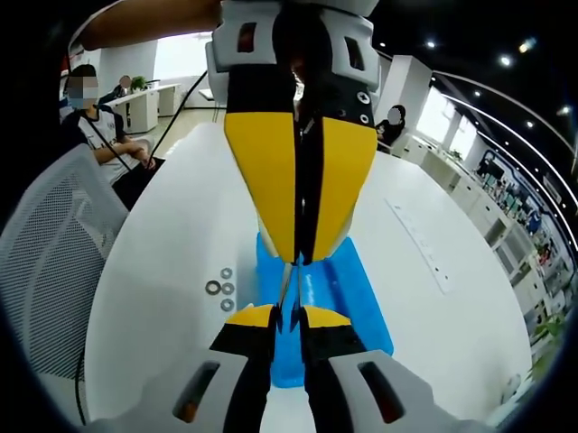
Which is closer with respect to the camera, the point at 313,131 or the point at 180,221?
the point at 313,131

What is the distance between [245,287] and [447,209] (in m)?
0.79

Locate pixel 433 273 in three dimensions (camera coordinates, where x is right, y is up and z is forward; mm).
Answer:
(293, -109, 301)

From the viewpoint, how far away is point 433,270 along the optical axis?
0.31 meters

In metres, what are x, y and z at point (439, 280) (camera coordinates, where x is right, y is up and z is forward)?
(0.302, -0.123, 0.288)

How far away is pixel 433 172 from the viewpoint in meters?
2.40

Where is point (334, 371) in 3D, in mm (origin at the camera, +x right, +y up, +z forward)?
(15, -52, 49)

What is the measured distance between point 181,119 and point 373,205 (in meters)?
4.02

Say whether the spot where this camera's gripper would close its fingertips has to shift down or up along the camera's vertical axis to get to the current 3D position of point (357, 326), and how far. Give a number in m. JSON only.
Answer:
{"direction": "down", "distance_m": 0.064}

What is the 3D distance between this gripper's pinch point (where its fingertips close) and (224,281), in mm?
125

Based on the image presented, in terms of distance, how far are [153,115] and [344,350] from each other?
3.91 metres

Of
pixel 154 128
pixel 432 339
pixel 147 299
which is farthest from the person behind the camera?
pixel 154 128

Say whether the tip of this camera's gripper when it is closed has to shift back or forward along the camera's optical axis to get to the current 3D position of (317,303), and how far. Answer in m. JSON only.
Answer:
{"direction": "forward", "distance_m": 0.094}

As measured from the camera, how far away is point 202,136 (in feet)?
1.76

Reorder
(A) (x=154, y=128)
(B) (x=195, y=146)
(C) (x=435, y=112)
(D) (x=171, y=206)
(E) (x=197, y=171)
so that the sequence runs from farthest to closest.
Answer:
(C) (x=435, y=112) > (A) (x=154, y=128) > (B) (x=195, y=146) > (E) (x=197, y=171) > (D) (x=171, y=206)

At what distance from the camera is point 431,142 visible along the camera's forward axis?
12.166ft

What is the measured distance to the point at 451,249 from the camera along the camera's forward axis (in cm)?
38.2

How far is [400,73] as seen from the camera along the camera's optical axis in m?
2.63

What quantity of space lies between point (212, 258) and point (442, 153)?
3600 millimetres

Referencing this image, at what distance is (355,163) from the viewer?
0.188 feet

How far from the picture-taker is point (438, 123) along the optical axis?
3.38 m

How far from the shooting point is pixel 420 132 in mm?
3610

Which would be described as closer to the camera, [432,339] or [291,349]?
[291,349]

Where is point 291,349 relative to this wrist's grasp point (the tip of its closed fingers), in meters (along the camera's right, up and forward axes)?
(-0.004, -0.075, 0.045)

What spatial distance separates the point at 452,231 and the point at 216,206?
68.3 centimetres

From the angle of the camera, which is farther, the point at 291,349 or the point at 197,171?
the point at 197,171

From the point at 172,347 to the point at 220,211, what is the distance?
0.731 feet
